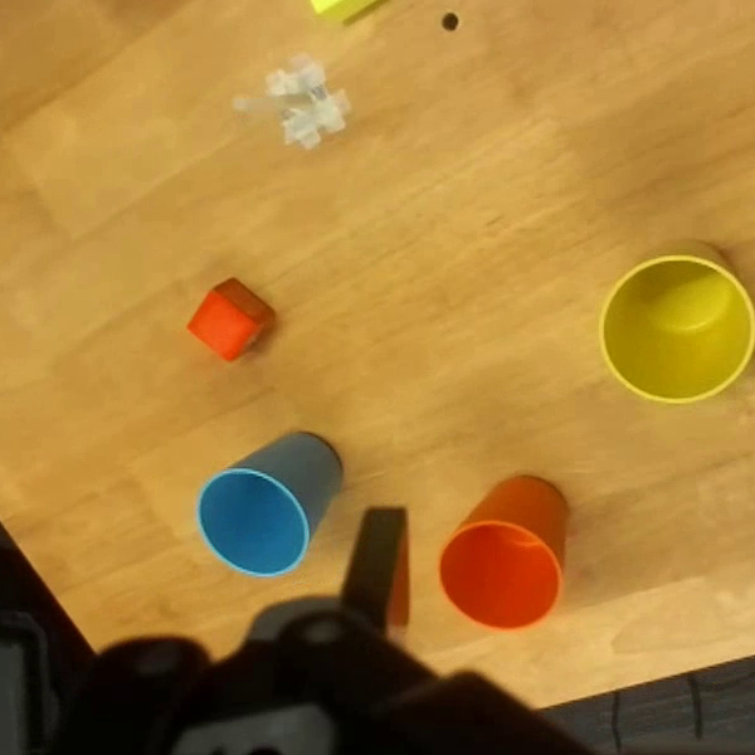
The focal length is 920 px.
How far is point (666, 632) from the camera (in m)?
0.635
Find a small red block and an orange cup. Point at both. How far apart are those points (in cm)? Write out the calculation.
Small red block: pixel (230, 318), depth ~ 58.5 cm
Orange cup: pixel (500, 585), depth ~ 59.2 cm
Difference across the image ~ 24.2 cm
Depth difference = 59.2 - 58.5 = 0.7 cm
Straight-line distance = sqrt(difference across the image**2 + depth difference**2) = sqrt(24.2**2 + 0.7**2) = 24.2 cm
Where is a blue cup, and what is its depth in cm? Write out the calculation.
Pixel: (258, 529)
Edges: (230, 567), (300, 432)
Apparent size = sqrt((300 - 230)**2 + (567 - 432)**2) = 152 px
Real size ~ 10.0 cm
Distance = focal length * real size / apparent size = 920 * 10.0 / 152 = 60.5 cm
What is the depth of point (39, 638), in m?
1.483
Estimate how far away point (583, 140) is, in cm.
51.7
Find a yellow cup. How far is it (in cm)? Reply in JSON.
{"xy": [678, 327], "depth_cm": 54.4}
